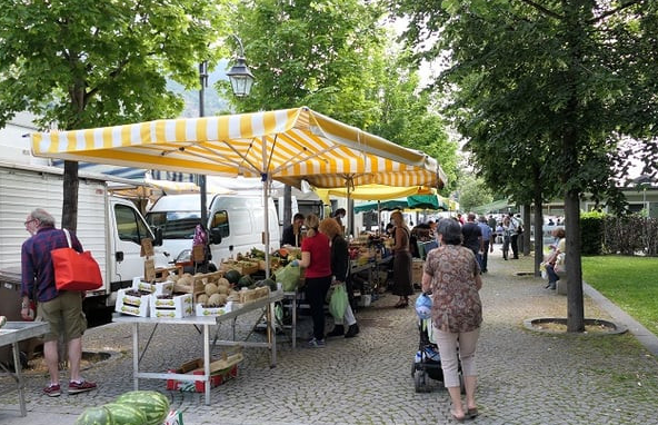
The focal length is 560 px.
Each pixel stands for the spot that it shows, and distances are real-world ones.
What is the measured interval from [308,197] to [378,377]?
15.2 m

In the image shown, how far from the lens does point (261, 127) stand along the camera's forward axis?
5086mm

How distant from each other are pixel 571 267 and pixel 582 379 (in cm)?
255

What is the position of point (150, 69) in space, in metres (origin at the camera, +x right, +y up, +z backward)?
(-2.39, 1.92, -7.81)

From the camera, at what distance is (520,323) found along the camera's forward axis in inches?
350

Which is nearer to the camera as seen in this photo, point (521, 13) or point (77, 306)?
point (77, 306)

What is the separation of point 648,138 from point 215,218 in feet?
29.3

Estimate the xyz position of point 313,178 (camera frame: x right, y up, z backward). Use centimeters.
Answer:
(-30, 69, -1163)

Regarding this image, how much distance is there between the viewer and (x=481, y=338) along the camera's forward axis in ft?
25.7

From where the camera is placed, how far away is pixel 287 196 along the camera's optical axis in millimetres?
15686

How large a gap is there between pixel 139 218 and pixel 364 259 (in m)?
4.43

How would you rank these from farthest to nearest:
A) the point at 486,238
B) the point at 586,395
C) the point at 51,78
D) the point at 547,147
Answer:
the point at 486,238
the point at 547,147
the point at 51,78
the point at 586,395

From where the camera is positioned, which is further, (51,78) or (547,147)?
(547,147)

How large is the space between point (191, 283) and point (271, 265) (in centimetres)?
270

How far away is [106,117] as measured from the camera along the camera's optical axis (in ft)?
25.2

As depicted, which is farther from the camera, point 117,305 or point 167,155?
point 167,155

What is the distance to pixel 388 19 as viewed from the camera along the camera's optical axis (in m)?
7.94

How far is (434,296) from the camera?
4650 mm

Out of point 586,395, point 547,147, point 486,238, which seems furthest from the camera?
point 486,238

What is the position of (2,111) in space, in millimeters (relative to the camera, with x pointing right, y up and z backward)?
(-4177, 1285, -7559)

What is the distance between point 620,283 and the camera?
13.5 m

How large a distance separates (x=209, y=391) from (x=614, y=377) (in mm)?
4214

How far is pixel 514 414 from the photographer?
4.79 meters
